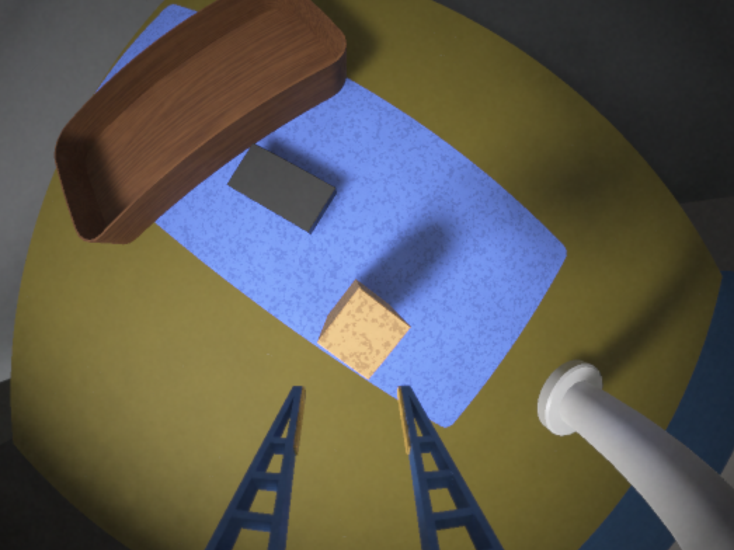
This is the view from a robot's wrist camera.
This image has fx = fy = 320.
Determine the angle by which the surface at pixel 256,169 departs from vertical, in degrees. 90 deg
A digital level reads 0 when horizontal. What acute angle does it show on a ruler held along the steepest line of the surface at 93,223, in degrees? 90 deg
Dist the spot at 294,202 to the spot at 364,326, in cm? 13.2 centimeters
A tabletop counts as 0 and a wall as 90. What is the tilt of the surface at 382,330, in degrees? 0 deg
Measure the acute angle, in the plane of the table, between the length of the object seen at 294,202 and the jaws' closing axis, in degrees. 31 deg
